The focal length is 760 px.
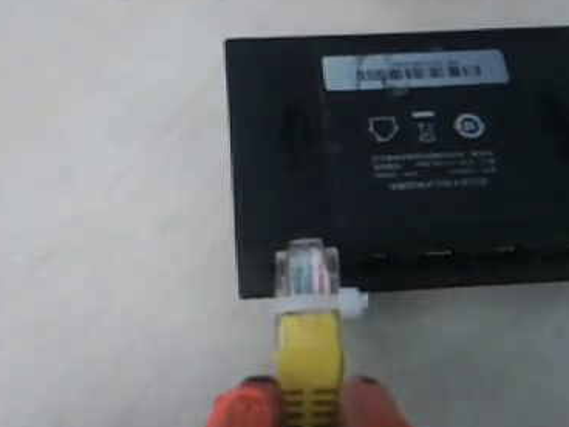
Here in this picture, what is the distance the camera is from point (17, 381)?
0.15 meters

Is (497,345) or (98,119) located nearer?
(497,345)

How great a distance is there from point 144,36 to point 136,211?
0.164ft

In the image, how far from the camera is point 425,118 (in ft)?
0.53

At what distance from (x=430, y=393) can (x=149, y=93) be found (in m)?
0.10

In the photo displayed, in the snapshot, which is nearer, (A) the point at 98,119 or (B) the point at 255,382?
(B) the point at 255,382

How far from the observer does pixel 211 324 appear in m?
0.16

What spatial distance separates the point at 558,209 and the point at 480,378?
0.04 meters

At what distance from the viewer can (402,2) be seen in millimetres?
205

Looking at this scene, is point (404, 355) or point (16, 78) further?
point (16, 78)

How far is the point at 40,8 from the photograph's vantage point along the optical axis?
198 mm

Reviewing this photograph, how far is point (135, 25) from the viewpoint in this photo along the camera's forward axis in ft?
0.65

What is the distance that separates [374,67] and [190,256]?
58mm

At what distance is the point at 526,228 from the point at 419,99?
3.6 centimetres

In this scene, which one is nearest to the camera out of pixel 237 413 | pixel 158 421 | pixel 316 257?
pixel 237 413

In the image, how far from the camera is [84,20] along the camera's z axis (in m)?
0.20

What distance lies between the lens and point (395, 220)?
149mm

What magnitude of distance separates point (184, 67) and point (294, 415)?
4.21 inches

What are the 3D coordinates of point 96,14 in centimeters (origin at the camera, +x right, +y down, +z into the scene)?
(-4.8, -5.1, 19.8)

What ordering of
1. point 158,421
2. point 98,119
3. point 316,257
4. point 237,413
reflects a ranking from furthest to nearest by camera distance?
point 98,119
point 158,421
point 316,257
point 237,413

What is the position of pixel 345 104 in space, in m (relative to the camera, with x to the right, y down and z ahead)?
(0.013, -0.023, 0.162)

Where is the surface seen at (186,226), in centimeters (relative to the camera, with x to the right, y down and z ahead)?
(-2.2, 0.3, 17.1)

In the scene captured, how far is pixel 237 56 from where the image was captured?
16.8 centimetres
